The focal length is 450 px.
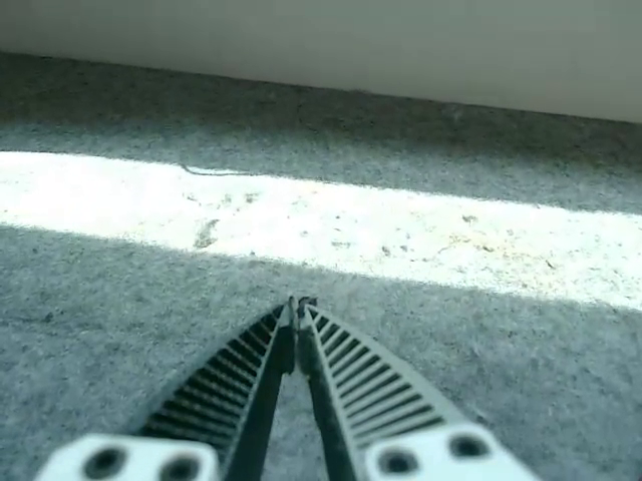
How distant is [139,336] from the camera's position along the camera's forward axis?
0.239 metres

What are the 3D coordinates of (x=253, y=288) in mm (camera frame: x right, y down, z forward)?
(-40, 28, 267)

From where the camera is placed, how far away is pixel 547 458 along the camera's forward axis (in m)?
0.215

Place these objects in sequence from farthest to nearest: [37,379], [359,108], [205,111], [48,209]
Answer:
[359,108]
[205,111]
[48,209]
[37,379]

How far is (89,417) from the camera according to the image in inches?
8.16

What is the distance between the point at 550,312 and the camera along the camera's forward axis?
0.277m

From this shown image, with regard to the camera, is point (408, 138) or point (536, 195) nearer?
point (536, 195)

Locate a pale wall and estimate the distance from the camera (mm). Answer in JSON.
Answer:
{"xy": [350, 39], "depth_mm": 417}

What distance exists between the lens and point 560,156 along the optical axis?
403 mm

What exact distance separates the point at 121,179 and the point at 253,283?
13.4 cm

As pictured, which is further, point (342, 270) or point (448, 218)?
point (448, 218)

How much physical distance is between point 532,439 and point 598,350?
78 millimetres

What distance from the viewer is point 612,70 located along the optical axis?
1.394 feet

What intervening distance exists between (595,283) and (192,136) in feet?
1.032

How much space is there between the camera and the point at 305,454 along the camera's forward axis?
20.5cm

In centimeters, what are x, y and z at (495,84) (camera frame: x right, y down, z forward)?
(16.9, -15.2, 44.1)

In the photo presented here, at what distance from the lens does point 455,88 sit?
17.53 inches

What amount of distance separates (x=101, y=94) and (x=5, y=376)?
269mm
